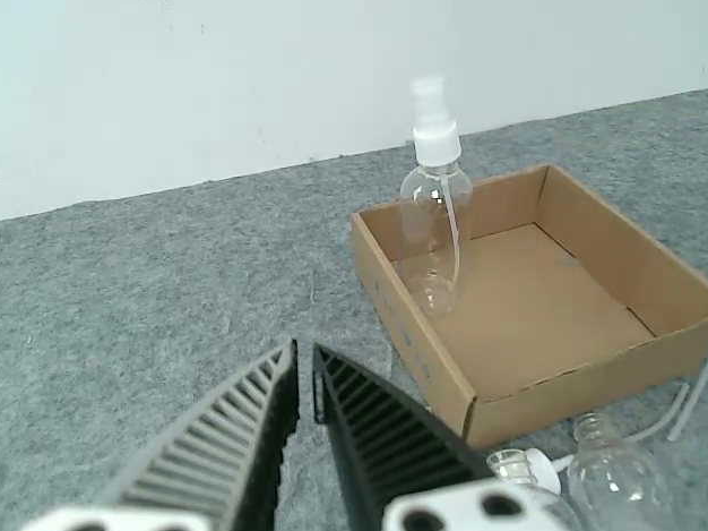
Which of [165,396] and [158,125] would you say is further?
[158,125]

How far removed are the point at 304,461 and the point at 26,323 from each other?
200 millimetres

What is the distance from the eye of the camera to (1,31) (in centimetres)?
33.3

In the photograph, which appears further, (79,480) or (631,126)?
(631,126)

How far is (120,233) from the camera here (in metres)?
0.368

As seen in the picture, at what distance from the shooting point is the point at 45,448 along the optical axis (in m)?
0.256

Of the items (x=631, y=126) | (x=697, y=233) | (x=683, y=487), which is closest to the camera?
(x=683, y=487)

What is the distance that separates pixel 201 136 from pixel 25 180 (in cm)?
14.0

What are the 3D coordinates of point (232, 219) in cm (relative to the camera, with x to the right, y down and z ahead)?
(-8.9, -3.4, 37.4)

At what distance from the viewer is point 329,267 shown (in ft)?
1.086

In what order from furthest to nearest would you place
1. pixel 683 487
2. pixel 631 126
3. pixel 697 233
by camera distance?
pixel 631 126
pixel 697 233
pixel 683 487

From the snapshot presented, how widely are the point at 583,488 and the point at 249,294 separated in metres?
0.207

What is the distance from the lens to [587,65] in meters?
0.439

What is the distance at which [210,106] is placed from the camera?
393 mm

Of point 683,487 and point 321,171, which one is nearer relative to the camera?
point 683,487

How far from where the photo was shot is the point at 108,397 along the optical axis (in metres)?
0.273

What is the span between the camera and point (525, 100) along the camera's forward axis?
44.8 cm

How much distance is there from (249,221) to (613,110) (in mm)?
332

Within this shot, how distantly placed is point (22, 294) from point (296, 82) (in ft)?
0.797

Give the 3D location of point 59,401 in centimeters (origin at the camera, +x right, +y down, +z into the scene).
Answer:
(-15.8, 7.3, 27.3)

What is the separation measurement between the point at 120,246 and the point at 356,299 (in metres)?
0.175

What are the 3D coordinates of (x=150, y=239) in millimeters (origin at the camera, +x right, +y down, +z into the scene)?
(-144, -18, 362)

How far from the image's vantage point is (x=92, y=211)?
1.280ft
